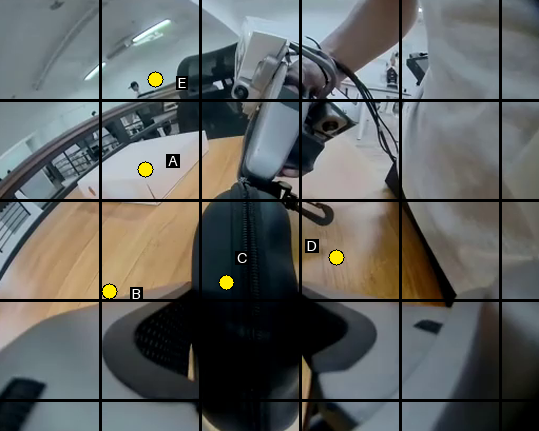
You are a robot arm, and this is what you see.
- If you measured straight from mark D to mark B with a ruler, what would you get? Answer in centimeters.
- 28.0cm
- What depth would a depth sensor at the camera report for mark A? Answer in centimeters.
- 23.2cm
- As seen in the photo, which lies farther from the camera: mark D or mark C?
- mark D
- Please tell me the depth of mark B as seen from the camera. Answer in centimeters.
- 13.2cm
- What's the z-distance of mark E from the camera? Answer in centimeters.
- 268.5cm
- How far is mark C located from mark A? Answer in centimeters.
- 27.9cm
